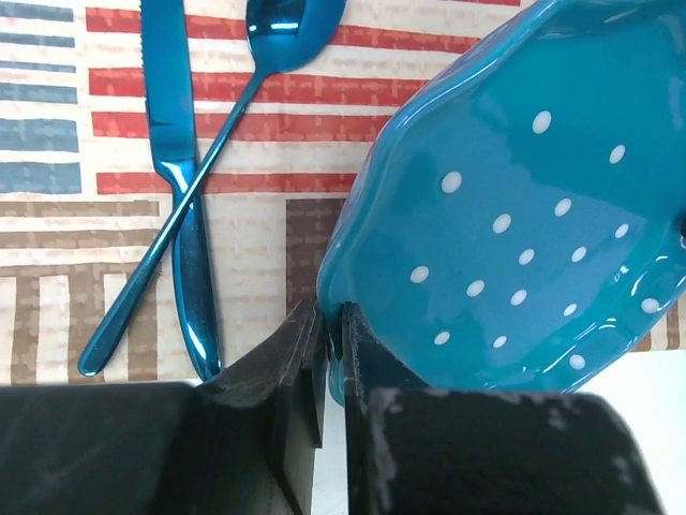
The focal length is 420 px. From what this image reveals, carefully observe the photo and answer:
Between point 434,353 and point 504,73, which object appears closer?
point 504,73

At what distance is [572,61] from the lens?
139mm

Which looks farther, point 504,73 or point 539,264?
point 539,264

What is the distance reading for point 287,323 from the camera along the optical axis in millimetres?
118

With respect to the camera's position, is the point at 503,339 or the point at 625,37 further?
the point at 503,339

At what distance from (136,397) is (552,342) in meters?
0.230

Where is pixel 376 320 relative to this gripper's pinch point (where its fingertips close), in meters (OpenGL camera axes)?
(0.018, -0.006, -0.016)

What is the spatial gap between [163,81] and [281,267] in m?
0.098

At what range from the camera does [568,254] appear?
0.630 ft

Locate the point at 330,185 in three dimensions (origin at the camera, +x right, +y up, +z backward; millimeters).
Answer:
(-6, 38, -202)

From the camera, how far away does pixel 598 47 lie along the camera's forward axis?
0.456 ft

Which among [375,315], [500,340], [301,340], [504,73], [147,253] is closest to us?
[301,340]

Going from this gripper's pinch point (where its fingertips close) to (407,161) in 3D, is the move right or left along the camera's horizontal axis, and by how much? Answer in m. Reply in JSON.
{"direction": "right", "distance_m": 0.026}

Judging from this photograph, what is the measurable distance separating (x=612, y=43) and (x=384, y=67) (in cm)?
9.5

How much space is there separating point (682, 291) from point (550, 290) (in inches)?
2.80

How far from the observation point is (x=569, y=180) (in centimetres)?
16.9

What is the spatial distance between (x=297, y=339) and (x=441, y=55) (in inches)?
6.54

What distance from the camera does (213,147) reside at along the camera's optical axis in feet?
0.612

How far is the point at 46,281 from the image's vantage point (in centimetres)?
18.5

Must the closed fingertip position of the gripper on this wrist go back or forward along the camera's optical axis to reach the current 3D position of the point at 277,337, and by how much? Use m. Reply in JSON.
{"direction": "back", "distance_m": 0.043}

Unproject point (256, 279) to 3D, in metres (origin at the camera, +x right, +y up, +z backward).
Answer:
(-0.041, -0.007, -0.203)

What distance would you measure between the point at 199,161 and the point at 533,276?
0.529ft

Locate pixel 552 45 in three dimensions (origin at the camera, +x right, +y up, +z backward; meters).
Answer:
(0.069, 0.071, -0.134)

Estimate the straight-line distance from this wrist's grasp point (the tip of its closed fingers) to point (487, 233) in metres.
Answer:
0.071

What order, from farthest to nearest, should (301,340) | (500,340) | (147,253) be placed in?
1. (500,340)
2. (147,253)
3. (301,340)

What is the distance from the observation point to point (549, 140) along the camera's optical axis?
0.154 m

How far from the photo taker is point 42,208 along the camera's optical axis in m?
0.182
